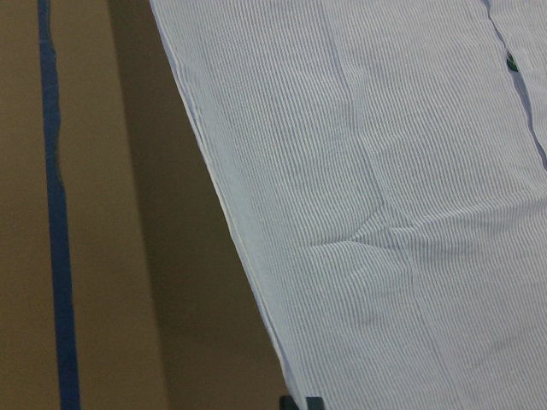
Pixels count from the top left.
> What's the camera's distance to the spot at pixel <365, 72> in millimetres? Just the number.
272
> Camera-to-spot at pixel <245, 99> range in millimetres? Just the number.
258
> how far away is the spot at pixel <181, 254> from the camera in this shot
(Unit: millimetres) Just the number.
235
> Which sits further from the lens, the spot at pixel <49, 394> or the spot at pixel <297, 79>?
spot at pixel <297, 79>
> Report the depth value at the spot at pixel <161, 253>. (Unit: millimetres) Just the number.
233
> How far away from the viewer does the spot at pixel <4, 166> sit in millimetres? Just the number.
233
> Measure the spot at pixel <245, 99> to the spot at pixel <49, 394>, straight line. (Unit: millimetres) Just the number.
203
